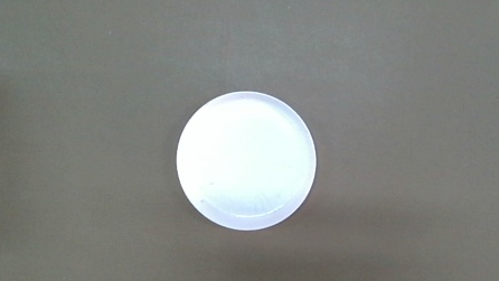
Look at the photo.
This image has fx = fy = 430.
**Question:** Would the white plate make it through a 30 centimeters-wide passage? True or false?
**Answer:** True

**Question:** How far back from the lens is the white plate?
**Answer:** 58.4 centimeters

